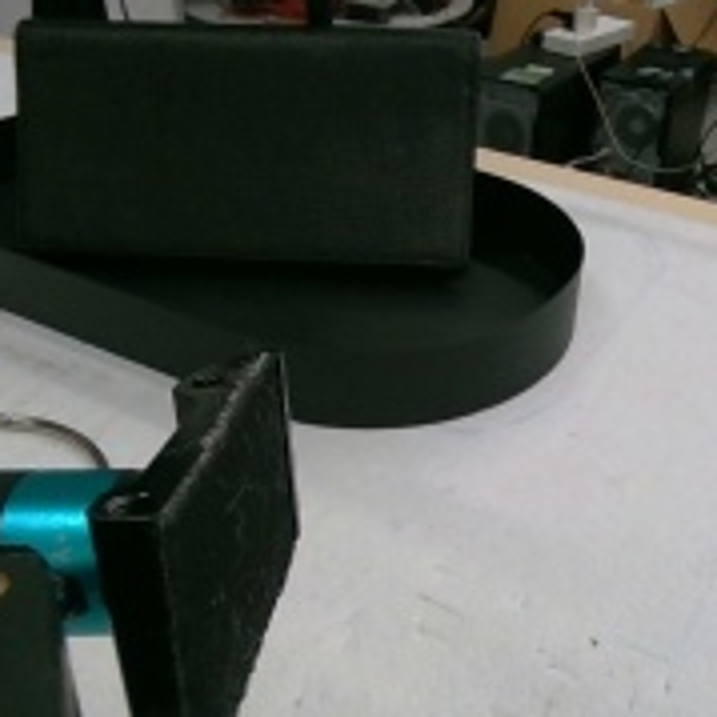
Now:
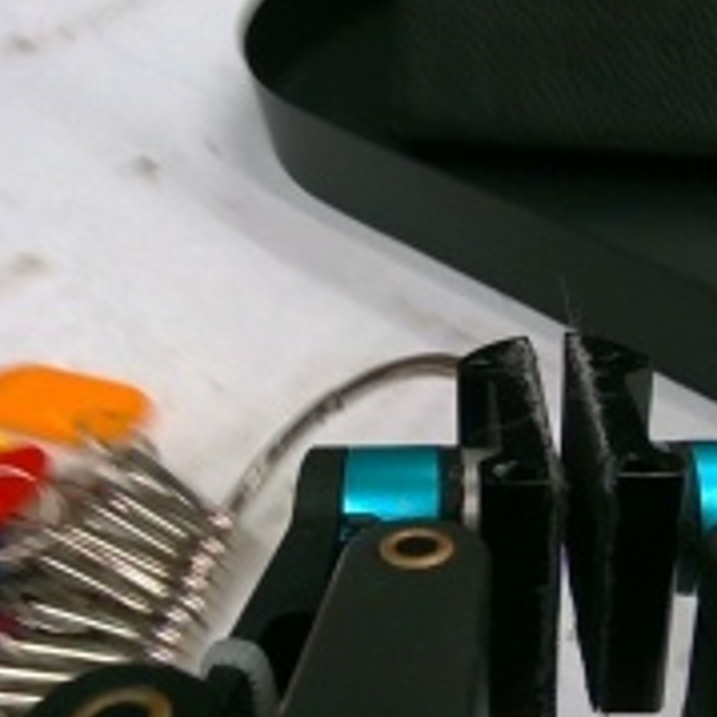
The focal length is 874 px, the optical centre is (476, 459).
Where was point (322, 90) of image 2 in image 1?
out of view
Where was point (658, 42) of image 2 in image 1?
[193, 188]
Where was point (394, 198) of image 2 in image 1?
[3, 280]
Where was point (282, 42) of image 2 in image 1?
out of view
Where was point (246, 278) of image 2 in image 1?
out of view
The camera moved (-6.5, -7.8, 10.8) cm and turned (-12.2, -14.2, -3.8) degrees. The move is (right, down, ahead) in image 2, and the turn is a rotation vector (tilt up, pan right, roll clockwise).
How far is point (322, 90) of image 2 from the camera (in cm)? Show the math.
Match in image 1: out of view, so can't triangulate
Estimated depth ≈ 28.4 cm
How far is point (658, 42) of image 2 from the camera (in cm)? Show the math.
Match in image 1: (193, 188)
Lens distortion: small
Without the rotation = (193, 188) rotated by (12.2, 14.2, 3.8) degrees = (429, -28)
Disparity in x = 429 - 658 = -229 px
Pixels from centre = 429 - 476 = -47 px
Depth = (focal length * move right - pixels from centre * move ahead) / disparity = (874 * (-6.5) - (-47) * 10.8) / (-229) = (-5681 - (-507.6)) / (-229) = -5173.4 / (-229) = 22.6 cm
